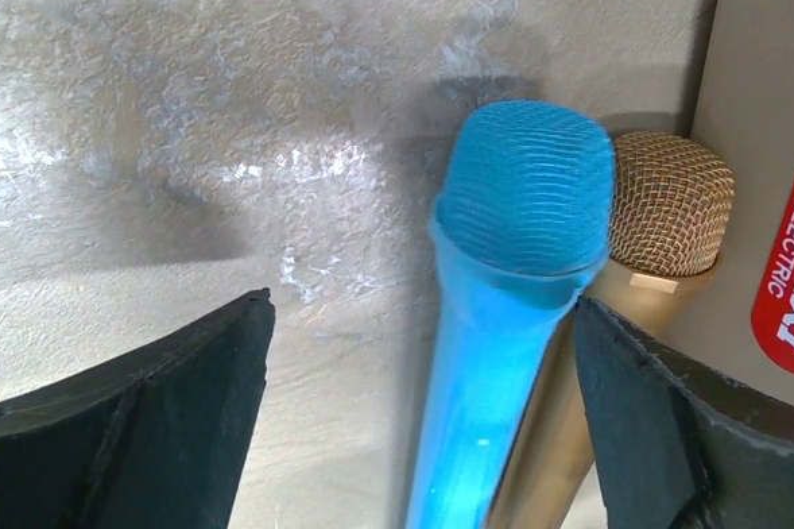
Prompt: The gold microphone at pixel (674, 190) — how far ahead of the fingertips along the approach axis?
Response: 0.031 metres

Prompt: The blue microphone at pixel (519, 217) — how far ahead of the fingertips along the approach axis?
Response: 0.008 metres

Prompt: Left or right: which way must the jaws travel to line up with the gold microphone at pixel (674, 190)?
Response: right

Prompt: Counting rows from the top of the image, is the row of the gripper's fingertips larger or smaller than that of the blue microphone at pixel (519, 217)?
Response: larger

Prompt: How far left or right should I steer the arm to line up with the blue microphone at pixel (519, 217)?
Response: right: 0.023 metres

